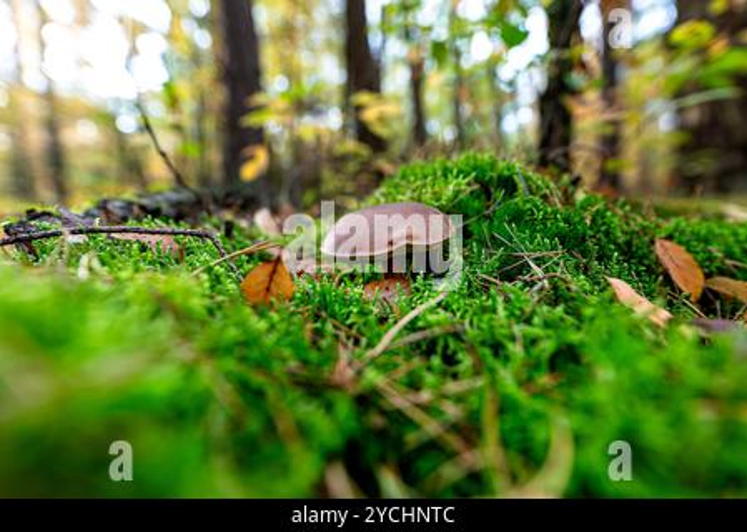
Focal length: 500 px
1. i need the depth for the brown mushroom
About 11.2 in.
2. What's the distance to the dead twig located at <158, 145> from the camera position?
About 16.6 in.
